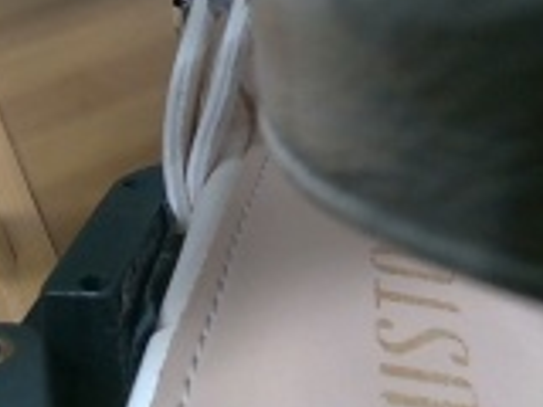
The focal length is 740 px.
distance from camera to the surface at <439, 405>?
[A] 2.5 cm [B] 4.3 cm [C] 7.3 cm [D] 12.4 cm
C
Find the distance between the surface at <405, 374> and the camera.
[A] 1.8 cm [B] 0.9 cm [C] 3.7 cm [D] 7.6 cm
D
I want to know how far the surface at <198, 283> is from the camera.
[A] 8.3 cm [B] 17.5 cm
A
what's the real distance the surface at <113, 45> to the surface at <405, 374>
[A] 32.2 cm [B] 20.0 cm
B
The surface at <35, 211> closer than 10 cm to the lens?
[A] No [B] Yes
A
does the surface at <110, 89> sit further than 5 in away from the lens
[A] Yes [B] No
A
